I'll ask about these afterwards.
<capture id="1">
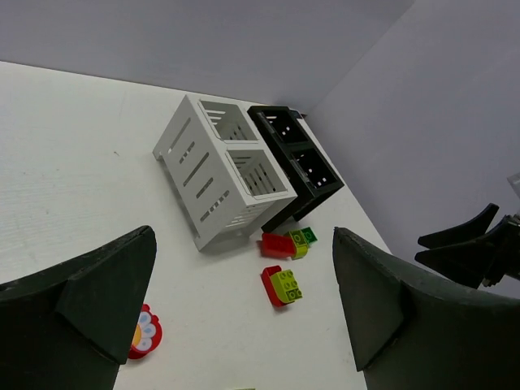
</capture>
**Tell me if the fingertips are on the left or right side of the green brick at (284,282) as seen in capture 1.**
left

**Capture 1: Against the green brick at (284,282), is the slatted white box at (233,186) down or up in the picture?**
up

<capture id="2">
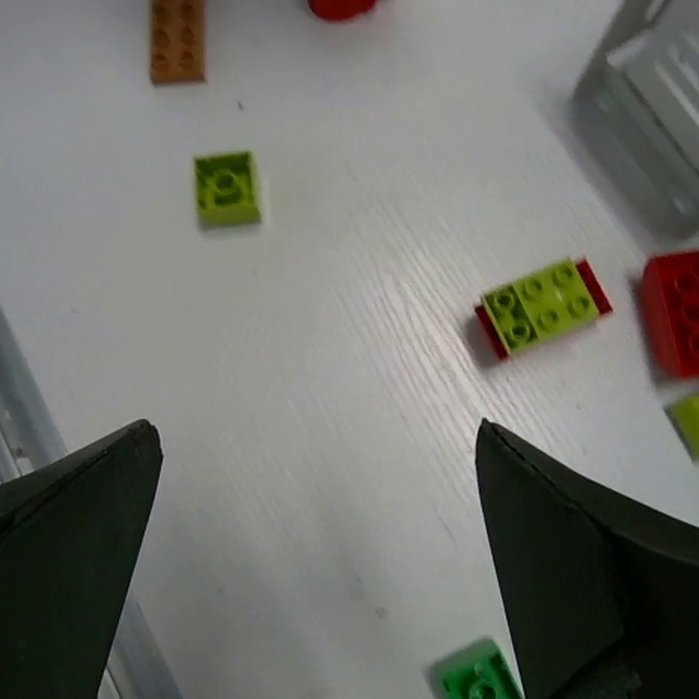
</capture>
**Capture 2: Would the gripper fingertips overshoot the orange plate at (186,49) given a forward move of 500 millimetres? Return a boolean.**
true

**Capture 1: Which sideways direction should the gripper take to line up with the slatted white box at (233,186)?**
left

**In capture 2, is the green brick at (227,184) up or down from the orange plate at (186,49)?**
down

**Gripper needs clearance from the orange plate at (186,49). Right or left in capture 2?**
right

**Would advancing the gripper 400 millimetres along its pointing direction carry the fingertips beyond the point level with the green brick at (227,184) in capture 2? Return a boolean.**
true

